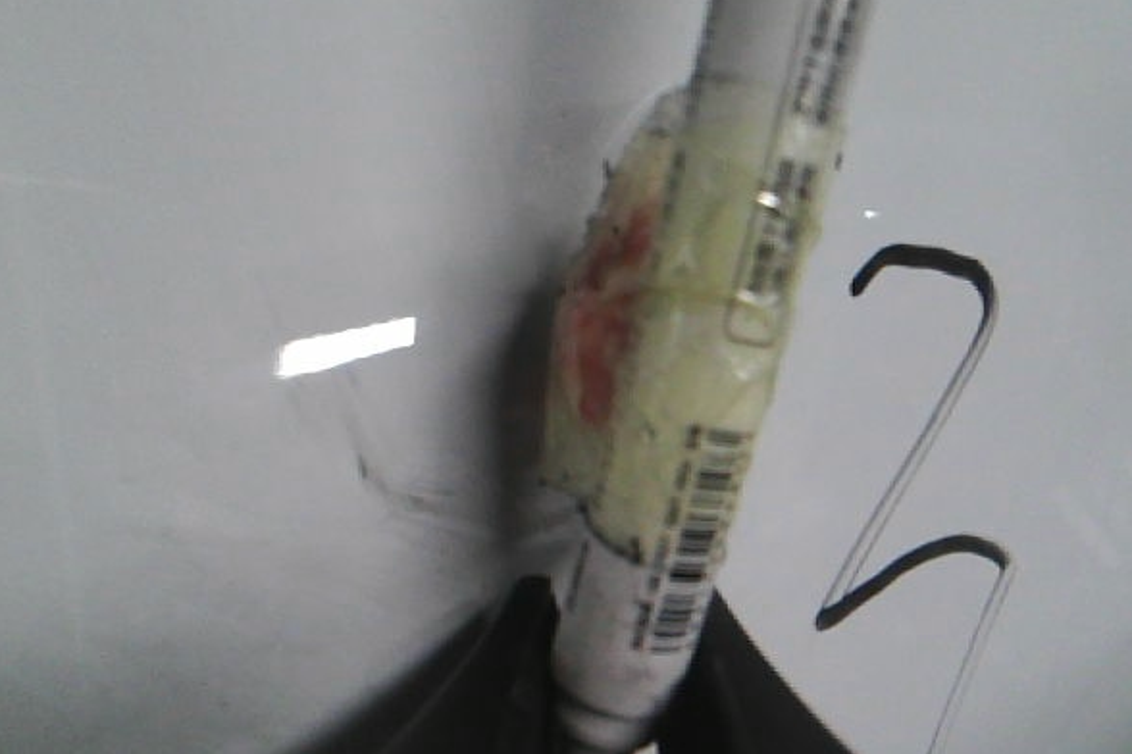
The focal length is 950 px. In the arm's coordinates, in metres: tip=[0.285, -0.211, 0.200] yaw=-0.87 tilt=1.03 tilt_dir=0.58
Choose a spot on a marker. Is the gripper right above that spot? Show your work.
Marker: pixel (694, 401)
Spot straight below the gripper: (606, 650)
Gap right in the picture ≈ -0.004 m
Gap up in the picture ≈ 0.003 m
Picture right, in the arm's axes = (cos(yaw), sin(yaw)) = (cos(-0.87), sin(-0.87)) = (0.645, -0.764)
Picture up, in the arm's axes = (-sin(yaw), cos(yaw)) = (0.764, 0.645)
Move = gap right · picture right + gap up · picture up = -0.004 · (0.645, -0.764) + 0.003 · (0.764, 0.645) = (0.000, 0.005) m
New position = tip + move = (0.285, -0.211) + (0.000, 0.005) = (0.285, -0.206) m
Distance to move = √(0.000² + 0.005²) = 0.005 m
Lined up (within 0.02 m)? 0.005 < 0.02, so yes
